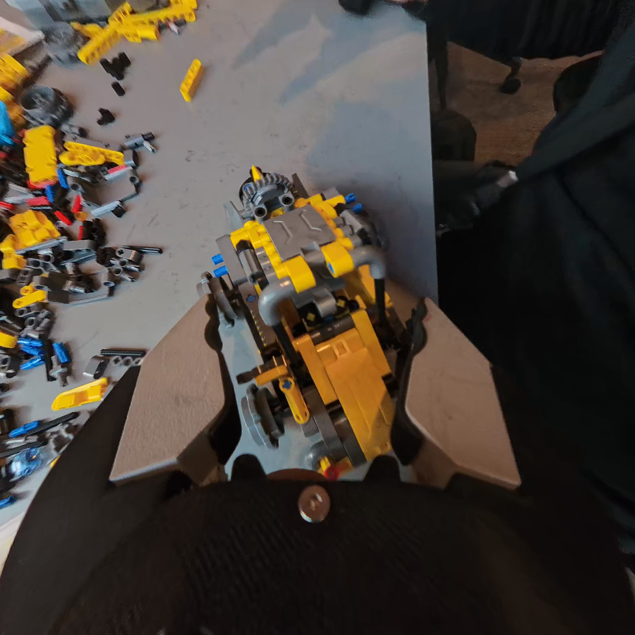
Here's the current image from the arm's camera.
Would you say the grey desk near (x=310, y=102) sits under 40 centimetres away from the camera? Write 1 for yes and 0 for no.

1

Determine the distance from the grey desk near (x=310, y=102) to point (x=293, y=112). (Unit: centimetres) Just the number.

1.9

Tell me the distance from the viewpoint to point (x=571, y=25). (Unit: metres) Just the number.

0.230

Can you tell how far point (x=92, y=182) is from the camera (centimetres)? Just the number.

22.4

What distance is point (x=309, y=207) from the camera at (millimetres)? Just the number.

126

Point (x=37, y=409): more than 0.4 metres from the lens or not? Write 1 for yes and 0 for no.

0

